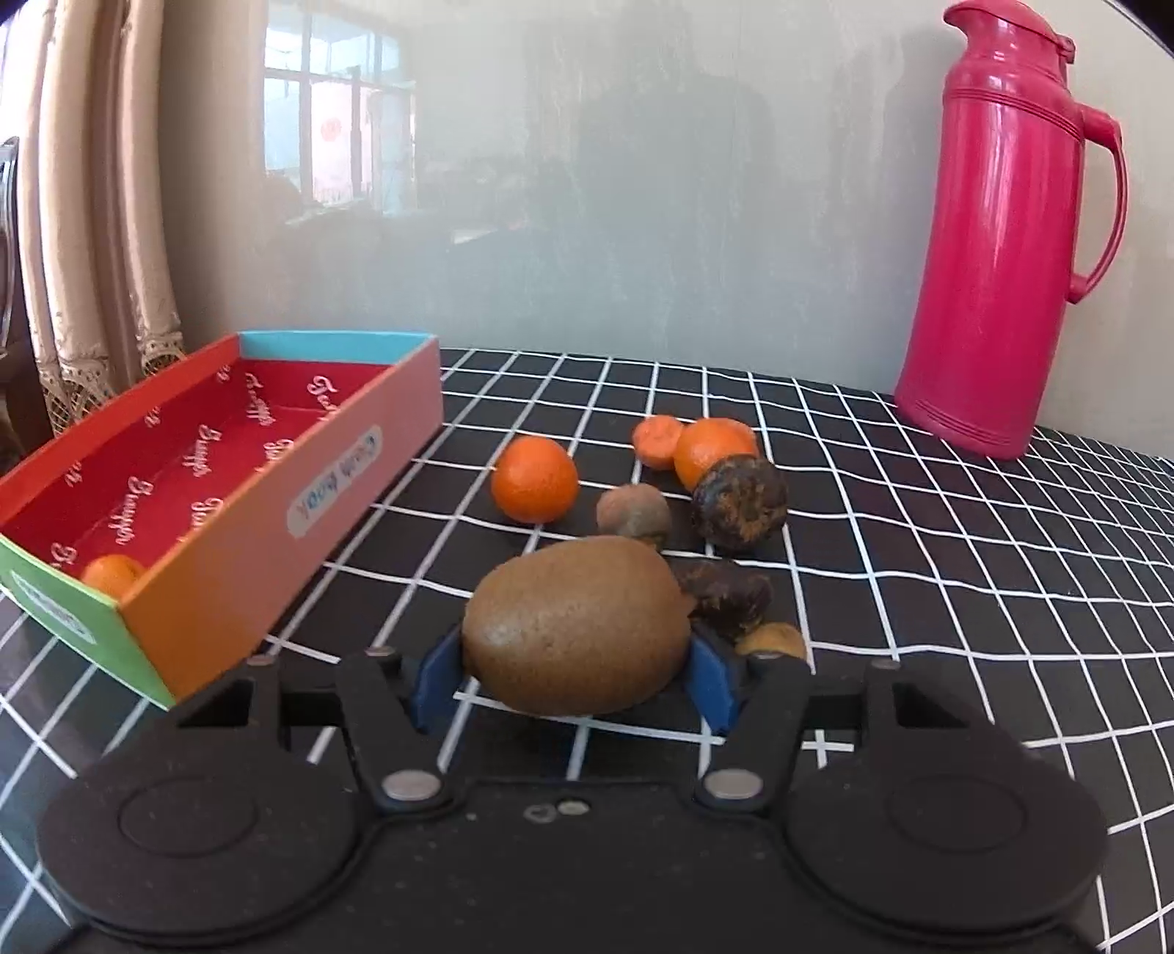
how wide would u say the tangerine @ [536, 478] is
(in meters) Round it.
Best guess: 0.04 m.

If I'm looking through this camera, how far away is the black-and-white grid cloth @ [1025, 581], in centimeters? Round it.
22 cm or so.

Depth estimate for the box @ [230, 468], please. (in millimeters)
Maybe 278 mm.

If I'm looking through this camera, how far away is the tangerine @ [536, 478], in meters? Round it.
Looks like 0.24 m.

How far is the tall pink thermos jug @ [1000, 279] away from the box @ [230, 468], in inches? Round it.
~21 in

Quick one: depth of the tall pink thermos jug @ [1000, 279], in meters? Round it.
0.29 m from the camera.

